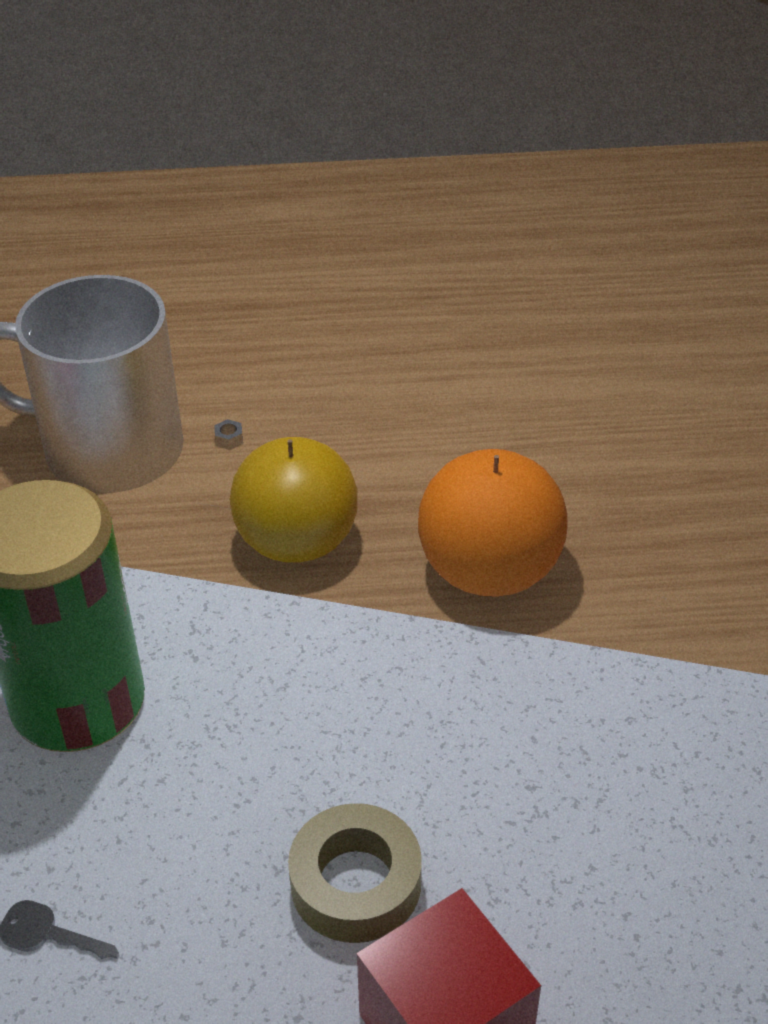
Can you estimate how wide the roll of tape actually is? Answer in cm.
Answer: 5.6
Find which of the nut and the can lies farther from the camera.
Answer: nut
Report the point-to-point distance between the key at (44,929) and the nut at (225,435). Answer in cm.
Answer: 32.0
